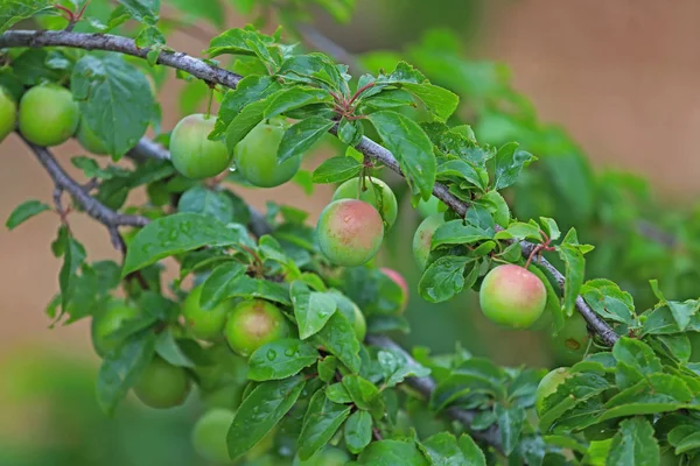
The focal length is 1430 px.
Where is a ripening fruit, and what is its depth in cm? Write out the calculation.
Pixel: (349, 232)
Endpoints: (347, 266), (352, 199)
Size in pixels = √((352 - 347)² + (266 - 199)²) = 67 px
Real size ≈ 3.0 cm
Distance from the camera = focal length × real size / size in pixels = 1430 × 3.0 / 67 = 64.0 cm
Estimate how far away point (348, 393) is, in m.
0.67
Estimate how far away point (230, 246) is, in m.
0.73
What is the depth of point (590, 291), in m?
0.63
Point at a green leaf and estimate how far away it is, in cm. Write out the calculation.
Pixel: (175, 239)
Endpoints: (126, 253), (238, 232)
Size in pixels = √((238 - 126)² + (253 - 232)²) = 114 px
Real size ≈ 5.6 cm
Distance from the camera = focal length × real size / size in pixels = 1430 × 5.6 / 114 = 70.2 cm
